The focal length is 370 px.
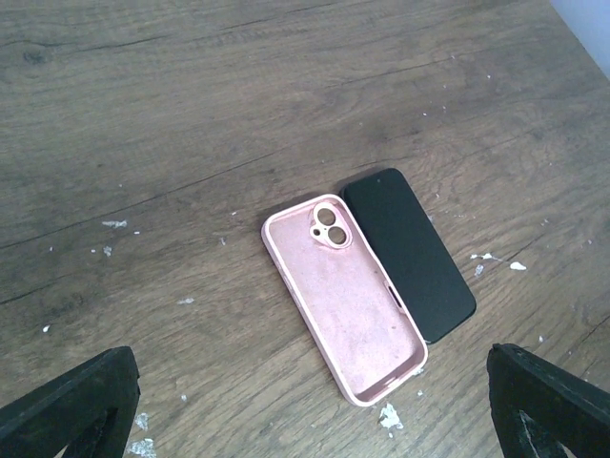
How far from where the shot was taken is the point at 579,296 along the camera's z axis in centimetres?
38.2

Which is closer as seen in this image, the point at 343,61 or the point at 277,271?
the point at 277,271

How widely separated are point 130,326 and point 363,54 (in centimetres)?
34.7

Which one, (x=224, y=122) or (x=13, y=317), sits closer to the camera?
(x=13, y=317)

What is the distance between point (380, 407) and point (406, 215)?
0.16m

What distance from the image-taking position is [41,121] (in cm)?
25.8

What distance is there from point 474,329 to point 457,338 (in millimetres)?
21

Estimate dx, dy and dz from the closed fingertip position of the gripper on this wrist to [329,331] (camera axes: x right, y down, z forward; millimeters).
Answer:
(14, 38, 178)

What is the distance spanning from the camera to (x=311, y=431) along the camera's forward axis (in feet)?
0.81

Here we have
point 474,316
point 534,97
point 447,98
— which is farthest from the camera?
point 534,97

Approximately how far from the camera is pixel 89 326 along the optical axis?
0.735 ft

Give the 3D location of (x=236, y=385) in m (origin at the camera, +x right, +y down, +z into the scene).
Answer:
(-0.047, 0.099, 0.241)

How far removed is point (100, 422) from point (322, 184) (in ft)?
0.85

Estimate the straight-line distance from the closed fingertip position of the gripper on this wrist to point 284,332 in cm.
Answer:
17.3

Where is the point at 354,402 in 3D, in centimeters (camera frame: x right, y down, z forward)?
(3.1, 11.6, 25.3)

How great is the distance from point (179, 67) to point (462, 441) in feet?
1.23

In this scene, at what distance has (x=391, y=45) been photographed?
1.389ft

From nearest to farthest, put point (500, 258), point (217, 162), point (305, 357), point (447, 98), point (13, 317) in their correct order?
1. point (13, 317)
2. point (305, 357)
3. point (217, 162)
4. point (500, 258)
5. point (447, 98)

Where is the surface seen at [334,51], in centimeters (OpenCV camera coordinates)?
(2.6, -18.9, 38.7)

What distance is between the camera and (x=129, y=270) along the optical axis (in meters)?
0.24

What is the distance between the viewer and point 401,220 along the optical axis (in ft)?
1.07

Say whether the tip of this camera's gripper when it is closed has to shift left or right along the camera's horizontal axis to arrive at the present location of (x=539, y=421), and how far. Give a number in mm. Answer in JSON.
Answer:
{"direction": "right", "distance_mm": 45}

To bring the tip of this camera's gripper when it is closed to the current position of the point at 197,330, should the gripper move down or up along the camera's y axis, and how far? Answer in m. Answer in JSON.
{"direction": "down", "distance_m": 0.030}

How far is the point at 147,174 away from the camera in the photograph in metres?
0.27

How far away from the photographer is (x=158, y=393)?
224 mm

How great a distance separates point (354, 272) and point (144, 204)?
163 millimetres

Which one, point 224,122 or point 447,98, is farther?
point 447,98
